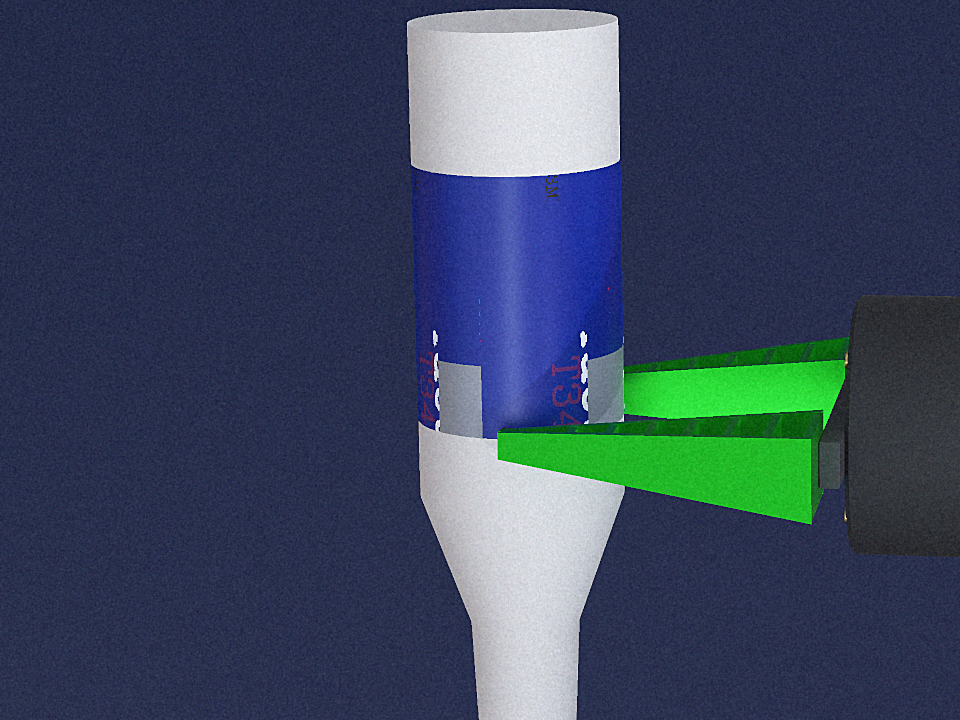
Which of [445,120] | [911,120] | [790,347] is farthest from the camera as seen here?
[911,120]

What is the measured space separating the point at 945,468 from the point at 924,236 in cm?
105.8

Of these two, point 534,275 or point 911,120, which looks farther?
point 911,120

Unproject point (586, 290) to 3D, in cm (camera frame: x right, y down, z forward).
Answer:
(3.0, -2.0, 91.6)

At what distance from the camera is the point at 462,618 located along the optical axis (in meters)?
1.778

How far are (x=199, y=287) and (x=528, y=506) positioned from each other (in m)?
1.027

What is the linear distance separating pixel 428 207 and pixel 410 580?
35.18 inches

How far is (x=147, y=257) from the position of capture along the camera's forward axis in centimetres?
194.6

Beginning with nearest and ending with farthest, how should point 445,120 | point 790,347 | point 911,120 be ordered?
point 445,120
point 790,347
point 911,120

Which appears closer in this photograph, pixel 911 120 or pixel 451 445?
pixel 451 445

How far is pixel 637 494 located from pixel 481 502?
905 millimetres

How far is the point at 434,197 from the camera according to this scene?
0.914 m

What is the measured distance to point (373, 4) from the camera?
6.783 feet

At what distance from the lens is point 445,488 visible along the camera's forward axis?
0.931 m

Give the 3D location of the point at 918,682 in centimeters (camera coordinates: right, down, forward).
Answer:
(23.5, 17.3, 174.2)

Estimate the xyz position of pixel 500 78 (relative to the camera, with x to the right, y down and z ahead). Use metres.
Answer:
(0.006, -0.078, 0.896)

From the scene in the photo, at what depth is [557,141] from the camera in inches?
35.52

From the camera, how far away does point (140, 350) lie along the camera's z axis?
1.902 m

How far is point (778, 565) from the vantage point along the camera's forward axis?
1.792 meters

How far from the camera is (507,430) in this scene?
0.913m

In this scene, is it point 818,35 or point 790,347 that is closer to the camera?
point 790,347

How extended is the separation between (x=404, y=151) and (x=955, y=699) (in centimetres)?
50.1

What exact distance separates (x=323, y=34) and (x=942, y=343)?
1197mm
